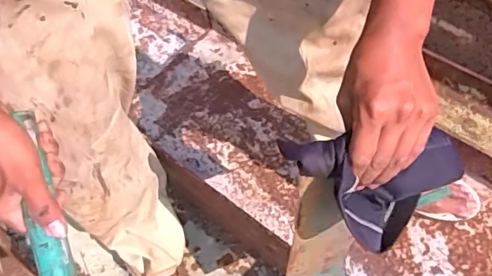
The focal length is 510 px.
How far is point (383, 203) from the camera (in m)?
0.431
